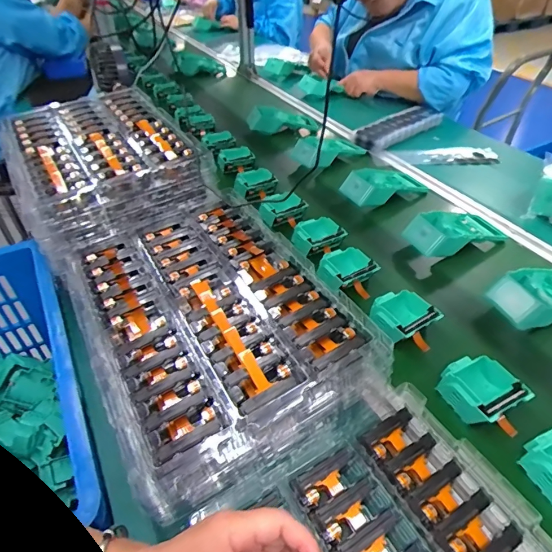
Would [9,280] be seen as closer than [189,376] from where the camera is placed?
No

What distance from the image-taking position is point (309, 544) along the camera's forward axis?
279 millimetres

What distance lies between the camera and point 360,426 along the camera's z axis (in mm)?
444

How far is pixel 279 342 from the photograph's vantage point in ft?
1.407

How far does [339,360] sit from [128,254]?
32.4 cm

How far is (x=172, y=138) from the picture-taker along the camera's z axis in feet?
2.202

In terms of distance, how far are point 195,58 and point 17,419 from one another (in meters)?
1.337

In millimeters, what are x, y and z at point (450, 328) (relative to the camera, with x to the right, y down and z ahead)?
(259, 78, 594)

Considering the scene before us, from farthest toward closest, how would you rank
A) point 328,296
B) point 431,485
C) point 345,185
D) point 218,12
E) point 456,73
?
point 218,12 → point 456,73 → point 345,185 → point 328,296 → point 431,485

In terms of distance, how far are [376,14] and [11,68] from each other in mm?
1187

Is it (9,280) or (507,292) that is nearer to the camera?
(507,292)

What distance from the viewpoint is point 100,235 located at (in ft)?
1.907

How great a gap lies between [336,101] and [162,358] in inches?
43.92

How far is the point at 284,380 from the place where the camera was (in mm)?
396

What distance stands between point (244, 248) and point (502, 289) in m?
0.380

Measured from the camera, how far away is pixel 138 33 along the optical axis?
119.7 centimetres

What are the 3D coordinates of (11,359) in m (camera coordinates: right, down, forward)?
(-0.470, 0.148, 0.711)

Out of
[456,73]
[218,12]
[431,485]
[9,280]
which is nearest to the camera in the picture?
[431,485]

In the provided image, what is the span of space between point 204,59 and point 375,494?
1512 mm

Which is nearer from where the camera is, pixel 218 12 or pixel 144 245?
pixel 144 245

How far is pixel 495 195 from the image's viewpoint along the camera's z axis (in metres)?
0.950

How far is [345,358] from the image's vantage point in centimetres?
41.0

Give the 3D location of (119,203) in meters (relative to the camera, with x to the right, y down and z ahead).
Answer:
(-0.228, -0.105, 0.582)
